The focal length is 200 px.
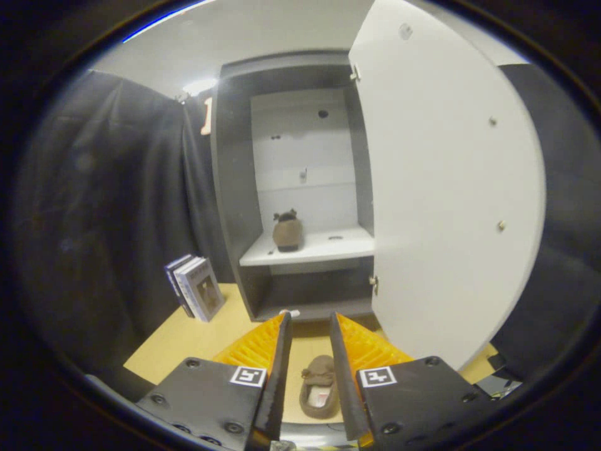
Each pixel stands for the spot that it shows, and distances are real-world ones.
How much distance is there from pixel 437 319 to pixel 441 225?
0.530 ft

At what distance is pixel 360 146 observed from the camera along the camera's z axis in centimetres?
58.5

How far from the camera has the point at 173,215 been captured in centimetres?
88.9

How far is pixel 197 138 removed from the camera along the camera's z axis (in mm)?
907

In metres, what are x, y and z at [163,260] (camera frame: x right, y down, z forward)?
(-0.671, 0.182, 0.825)

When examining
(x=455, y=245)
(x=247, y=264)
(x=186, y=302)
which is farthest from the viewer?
(x=186, y=302)

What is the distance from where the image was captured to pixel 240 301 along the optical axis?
83.4 centimetres

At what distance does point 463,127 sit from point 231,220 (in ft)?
1.619

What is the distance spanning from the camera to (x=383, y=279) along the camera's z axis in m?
0.442

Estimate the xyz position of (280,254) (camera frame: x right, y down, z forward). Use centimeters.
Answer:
(-5.3, 8.4, 52.4)

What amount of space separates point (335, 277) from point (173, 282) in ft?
2.032

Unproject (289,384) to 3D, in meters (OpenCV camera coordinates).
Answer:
(-0.044, 0.484, 0.384)

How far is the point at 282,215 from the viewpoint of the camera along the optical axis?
58.3cm

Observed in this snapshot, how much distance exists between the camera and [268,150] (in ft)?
2.299

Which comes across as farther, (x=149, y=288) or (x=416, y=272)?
(x=149, y=288)

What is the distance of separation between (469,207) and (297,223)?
0.428 metres

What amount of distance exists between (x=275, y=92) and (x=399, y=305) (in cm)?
88.0

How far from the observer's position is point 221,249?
0.989 meters

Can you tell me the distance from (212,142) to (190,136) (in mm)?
739

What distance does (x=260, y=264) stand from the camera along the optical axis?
1.621ft

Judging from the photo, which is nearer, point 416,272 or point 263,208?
point 416,272

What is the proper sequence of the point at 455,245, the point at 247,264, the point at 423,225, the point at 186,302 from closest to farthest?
the point at 455,245 < the point at 423,225 < the point at 247,264 < the point at 186,302
